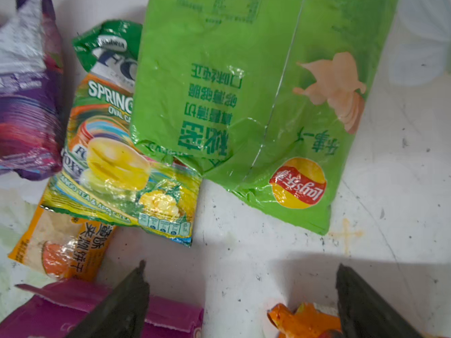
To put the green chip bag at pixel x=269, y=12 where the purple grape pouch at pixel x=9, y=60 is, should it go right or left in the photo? Left.
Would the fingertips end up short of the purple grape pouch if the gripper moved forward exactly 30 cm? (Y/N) N.
